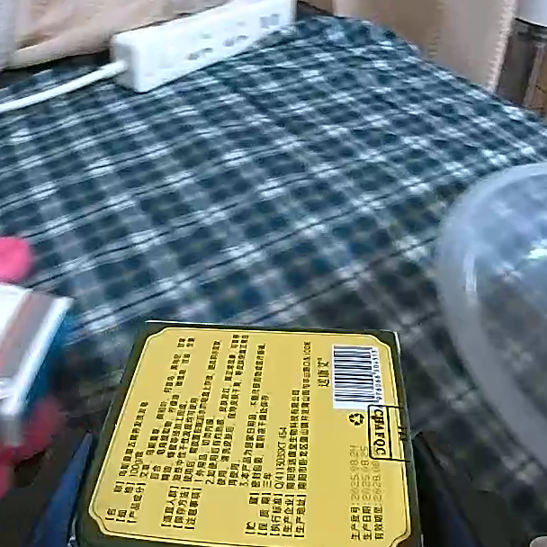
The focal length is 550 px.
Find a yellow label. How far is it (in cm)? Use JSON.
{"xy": [246, 438], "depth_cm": 10.7}
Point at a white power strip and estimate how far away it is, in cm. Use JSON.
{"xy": [161, 53], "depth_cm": 39.7}
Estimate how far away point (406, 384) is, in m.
0.218
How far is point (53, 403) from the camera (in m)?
0.209
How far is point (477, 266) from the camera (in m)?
0.268
